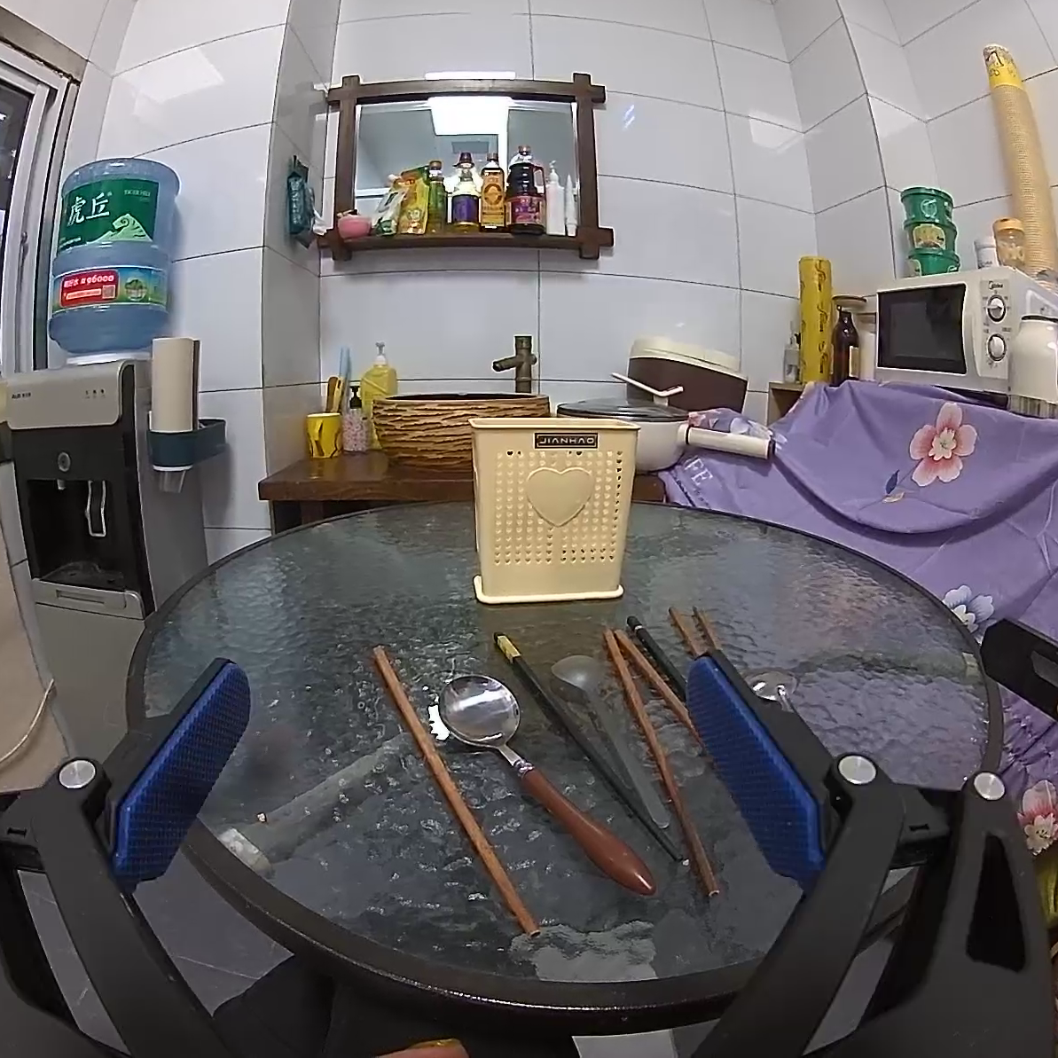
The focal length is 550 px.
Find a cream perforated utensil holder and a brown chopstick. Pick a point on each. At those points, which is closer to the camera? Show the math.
Cream perforated utensil holder: pixel (552, 479), depth: about 44.7 cm
Brown chopstick: pixel (380, 655), depth: about 37.0 cm
Depths: 37.0 < 44.7
Closer to the camera: brown chopstick
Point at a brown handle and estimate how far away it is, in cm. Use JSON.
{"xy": [596, 839], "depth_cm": 19.6}
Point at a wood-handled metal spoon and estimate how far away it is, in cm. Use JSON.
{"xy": [478, 708], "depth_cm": 28.8}
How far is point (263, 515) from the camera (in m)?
1.11
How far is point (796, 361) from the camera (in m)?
1.32
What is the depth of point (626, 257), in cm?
134.7
